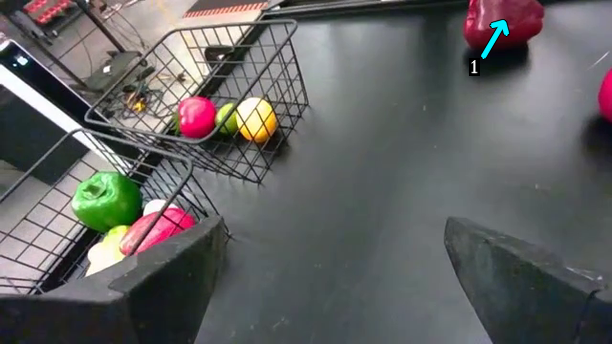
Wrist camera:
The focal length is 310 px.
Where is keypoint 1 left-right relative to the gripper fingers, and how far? Right 0.226 m
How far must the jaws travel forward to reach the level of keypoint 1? 0.320 m
